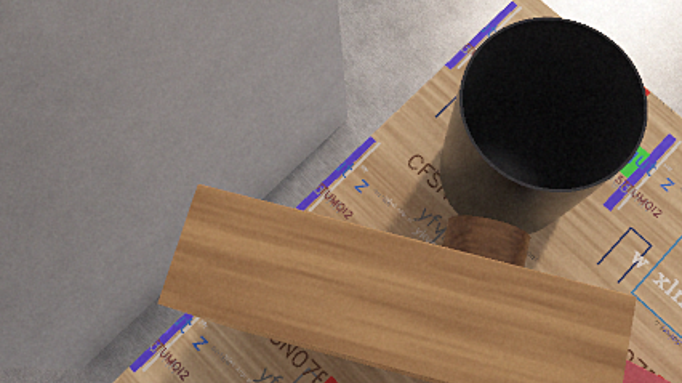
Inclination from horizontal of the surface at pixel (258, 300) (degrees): 0°
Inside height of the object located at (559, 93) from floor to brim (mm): 122mm
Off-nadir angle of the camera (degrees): 15°
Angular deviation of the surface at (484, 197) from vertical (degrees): 1°
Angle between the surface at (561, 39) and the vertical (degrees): 0°
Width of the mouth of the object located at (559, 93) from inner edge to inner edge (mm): 98mm
